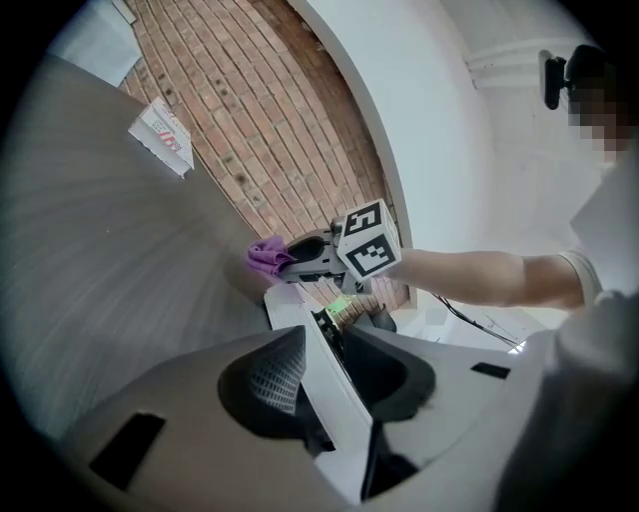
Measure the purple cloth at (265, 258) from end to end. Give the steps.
Actual size ≈ 6.4 cm
Edge pixels: (250, 267), (285, 247)
Size in pixels = sqrt((285 - 250)^2 + (267 - 247)^2) = 40 px
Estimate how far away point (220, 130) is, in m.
0.404
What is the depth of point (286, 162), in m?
0.546
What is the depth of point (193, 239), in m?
0.207
